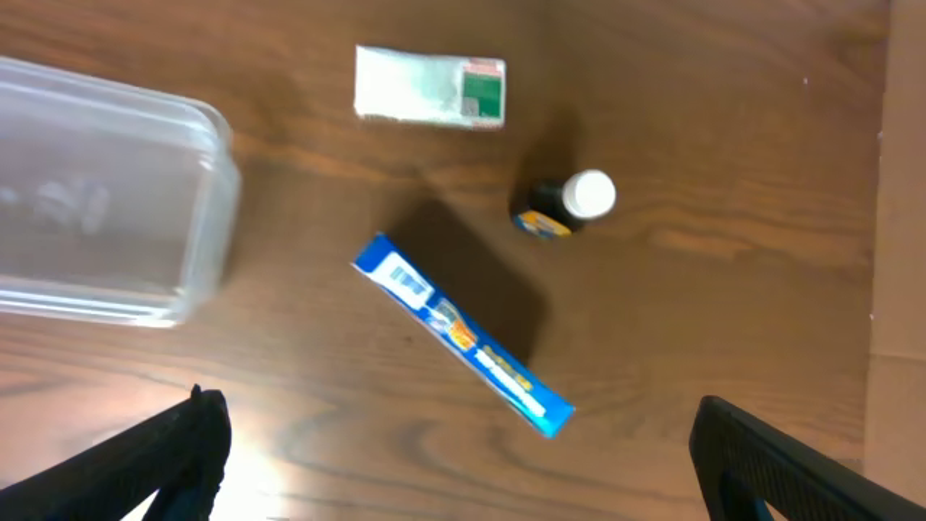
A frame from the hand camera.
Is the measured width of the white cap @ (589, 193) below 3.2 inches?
Yes
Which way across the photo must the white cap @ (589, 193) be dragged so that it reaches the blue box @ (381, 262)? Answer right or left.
left
